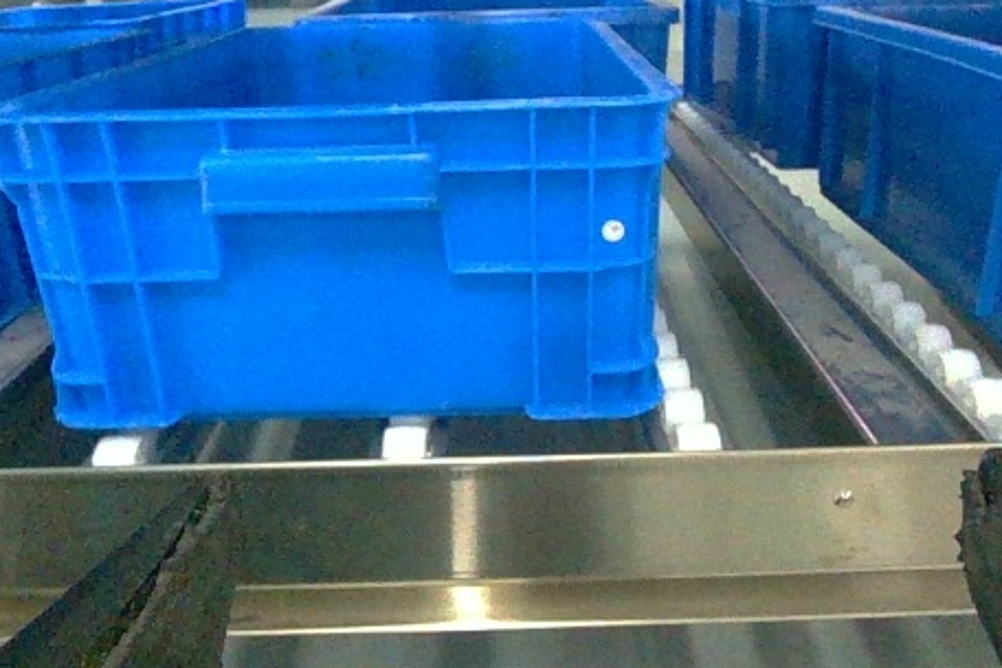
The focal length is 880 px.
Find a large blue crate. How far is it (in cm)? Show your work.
Location: (324, 214)
Opposite edges: (25, 228), (658, 215)
Apparent span = √((658 - 25)² + (228 - 215)²) = 633 px
True span ≈ 29.5 cm
Depth = focal length × true span / apparent span = 880 × 29.5 / 633 = 41.0 cm
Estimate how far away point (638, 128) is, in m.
0.382
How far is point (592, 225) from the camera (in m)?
0.400
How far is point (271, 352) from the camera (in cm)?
43.5
